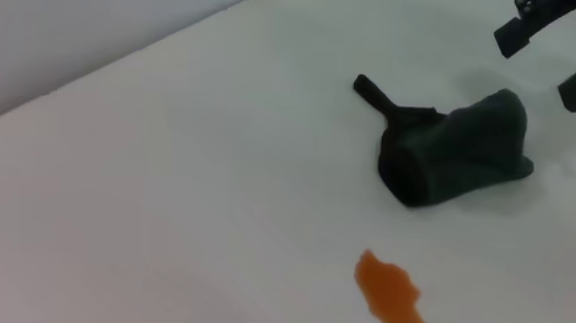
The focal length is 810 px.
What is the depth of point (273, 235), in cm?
45.4
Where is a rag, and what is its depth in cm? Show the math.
Location: (456, 148)
Edges: (381, 144), (522, 104)
Apparent size = √((522 − 381)² + (144 − 104)²) = 147 px
Physical size ≈ 10.1 cm
Distance = focal length × physical size ÷ apparent size = 810 × 10.1 ÷ 147 = 55.7 cm
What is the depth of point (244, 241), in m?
0.45
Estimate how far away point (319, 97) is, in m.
0.58
